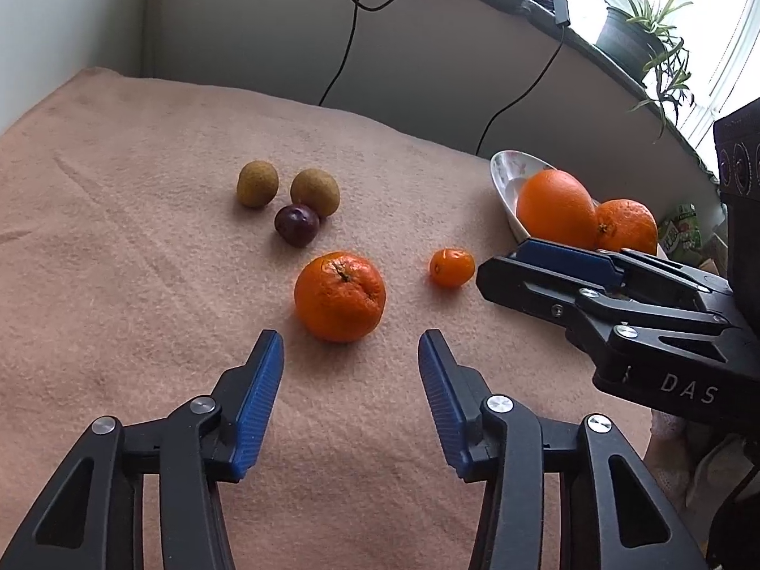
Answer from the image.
The distance between the lens and the tangerine at (340, 292) is 142 mm.
The width across the tangerine at (340, 292) works out to 40 mm.
The depth at the pink cloth at (95, 271) is 133 mm.
